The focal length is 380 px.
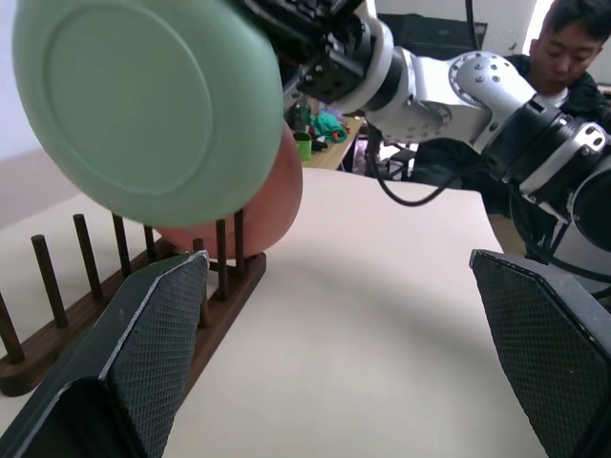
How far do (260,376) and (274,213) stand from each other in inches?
5.51

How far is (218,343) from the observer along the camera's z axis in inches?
11.69

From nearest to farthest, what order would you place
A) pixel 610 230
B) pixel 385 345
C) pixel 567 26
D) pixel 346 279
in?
pixel 610 230 → pixel 385 345 → pixel 346 279 → pixel 567 26

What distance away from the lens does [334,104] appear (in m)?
0.276

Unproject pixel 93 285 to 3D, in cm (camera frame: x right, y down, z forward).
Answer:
(-17.8, 4.5, 31.2)

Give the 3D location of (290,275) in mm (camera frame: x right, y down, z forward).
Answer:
(-16, 46, 396)

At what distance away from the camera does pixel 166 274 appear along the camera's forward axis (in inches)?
3.07

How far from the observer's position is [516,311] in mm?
81

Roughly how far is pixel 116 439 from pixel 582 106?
1.243m

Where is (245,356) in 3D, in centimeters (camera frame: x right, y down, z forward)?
(-4.6, 9.7, 29.2)

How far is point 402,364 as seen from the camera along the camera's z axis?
29.6cm

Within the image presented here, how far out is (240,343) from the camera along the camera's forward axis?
11.95 inches

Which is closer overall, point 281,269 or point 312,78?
point 312,78

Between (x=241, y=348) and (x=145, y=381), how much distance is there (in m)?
0.243

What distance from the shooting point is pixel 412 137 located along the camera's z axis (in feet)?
1.000

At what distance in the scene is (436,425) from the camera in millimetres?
250

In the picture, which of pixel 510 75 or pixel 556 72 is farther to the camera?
pixel 556 72

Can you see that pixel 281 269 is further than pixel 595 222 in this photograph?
Yes

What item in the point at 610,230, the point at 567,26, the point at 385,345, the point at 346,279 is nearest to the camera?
the point at 610,230

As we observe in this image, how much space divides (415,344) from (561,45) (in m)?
0.989

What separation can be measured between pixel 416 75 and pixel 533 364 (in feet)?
0.835

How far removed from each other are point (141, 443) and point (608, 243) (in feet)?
0.994

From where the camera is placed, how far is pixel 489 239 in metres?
0.513
